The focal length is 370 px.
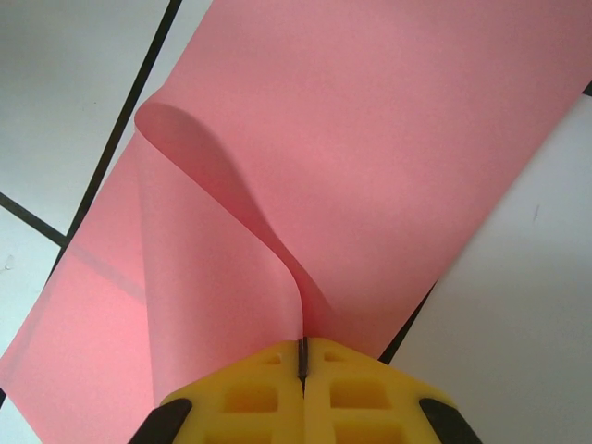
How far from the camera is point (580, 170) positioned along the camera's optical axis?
80 millimetres

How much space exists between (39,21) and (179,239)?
0.091 m

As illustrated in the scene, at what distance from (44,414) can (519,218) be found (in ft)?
0.497

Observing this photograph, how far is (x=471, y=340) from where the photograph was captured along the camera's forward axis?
0.282 ft

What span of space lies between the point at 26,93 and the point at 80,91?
0.022 metres

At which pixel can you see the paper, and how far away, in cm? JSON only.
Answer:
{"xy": [389, 120], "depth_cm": 9.1}

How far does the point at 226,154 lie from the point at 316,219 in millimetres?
31

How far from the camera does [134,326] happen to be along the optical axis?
0.354 feet

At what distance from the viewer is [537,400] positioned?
8.2cm

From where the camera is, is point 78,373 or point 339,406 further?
point 78,373

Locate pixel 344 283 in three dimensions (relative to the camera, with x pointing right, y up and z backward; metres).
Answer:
(0.012, -0.015, -0.093)

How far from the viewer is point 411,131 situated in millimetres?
90

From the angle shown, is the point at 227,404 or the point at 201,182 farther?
the point at 201,182

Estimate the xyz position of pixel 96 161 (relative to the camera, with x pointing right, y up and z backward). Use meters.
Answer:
(-0.062, 0.020, -0.114)

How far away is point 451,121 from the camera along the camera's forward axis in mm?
87

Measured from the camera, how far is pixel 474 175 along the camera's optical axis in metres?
0.086

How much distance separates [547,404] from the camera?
0.268 ft
